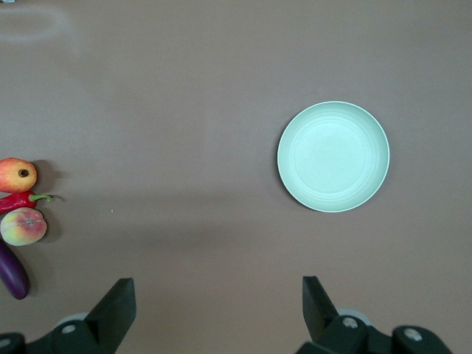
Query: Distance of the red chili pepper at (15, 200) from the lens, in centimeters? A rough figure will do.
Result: 61 cm.
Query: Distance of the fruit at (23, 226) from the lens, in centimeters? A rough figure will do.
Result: 58 cm.
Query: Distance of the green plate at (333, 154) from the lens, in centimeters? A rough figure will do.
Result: 60 cm.
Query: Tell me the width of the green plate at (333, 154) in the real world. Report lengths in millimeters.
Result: 225 mm.
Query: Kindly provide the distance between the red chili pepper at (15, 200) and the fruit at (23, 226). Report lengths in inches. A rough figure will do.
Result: 3 in.
